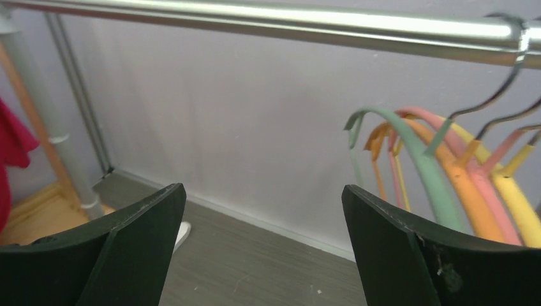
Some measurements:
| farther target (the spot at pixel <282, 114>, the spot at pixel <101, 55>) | The spot at pixel <101, 55>. |
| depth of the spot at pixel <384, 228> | 0.097 m. |
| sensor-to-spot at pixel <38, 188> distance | 0.727 m. |
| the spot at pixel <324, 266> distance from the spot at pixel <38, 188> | 0.765 m. |
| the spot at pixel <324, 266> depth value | 0.630 m. |
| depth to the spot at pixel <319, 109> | 0.528 m. |
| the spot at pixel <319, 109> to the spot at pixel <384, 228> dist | 0.449 m. |
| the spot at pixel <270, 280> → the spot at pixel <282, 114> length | 0.359 m. |
